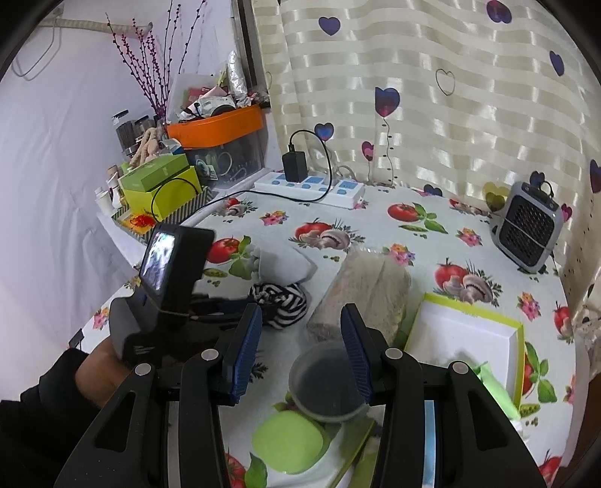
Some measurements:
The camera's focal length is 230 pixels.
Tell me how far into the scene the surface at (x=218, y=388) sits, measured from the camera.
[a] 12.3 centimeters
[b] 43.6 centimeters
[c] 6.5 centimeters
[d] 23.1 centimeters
[c]
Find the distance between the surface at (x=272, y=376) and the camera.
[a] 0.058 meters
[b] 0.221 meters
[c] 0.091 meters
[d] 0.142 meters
[b]
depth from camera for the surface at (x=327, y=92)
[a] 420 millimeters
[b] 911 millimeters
[a]
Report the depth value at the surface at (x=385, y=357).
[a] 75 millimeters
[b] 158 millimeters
[a]
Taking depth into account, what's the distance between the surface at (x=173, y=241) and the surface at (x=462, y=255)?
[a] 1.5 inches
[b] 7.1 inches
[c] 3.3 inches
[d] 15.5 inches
[d]
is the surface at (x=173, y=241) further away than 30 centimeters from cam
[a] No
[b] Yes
[a]
